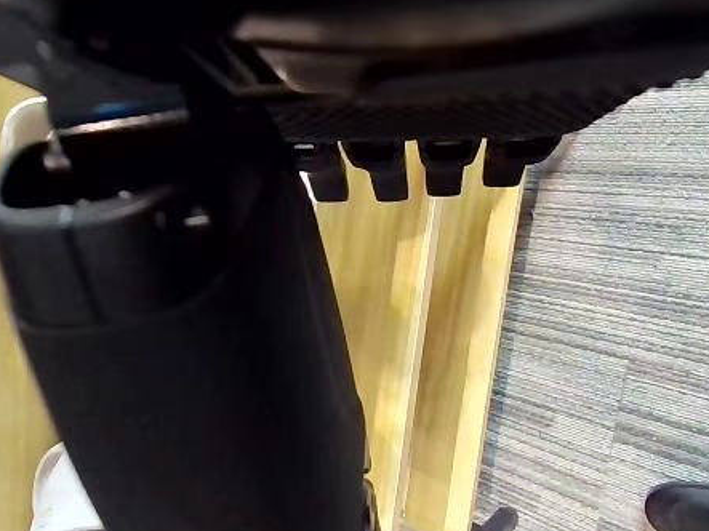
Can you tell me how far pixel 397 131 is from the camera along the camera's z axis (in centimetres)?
7.1

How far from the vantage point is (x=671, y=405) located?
51.5 cm

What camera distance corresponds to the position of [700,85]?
0.50 meters

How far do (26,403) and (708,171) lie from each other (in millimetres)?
666

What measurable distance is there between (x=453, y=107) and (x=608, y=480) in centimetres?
63.4

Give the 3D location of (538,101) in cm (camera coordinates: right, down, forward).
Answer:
(2.3, -2.1, 6.0)

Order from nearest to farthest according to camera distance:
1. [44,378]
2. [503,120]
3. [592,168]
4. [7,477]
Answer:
[44,378] < [503,120] < [7,477] < [592,168]

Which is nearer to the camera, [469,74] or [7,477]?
[469,74]

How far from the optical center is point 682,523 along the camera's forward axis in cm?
48.9

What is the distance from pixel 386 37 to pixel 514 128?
0.105 feet

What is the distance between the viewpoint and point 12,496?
37.1 centimetres

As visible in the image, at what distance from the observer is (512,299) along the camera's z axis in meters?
0.62

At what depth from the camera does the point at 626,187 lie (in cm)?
54.1

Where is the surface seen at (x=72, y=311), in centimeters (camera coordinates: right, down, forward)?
(-2.4, 0.4, 4.4)

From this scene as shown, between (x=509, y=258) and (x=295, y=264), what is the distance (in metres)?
0.55

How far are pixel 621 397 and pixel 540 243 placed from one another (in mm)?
206

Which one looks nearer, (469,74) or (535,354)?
(469,74)

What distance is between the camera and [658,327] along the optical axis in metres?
0.52

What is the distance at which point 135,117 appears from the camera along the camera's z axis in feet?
0.17

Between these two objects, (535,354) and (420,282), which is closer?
(420,282)

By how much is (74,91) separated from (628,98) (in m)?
0.07

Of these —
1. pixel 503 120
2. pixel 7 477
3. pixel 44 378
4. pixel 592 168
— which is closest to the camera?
pixel 44 378

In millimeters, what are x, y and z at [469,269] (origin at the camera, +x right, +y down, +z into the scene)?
(144, 5, 589)
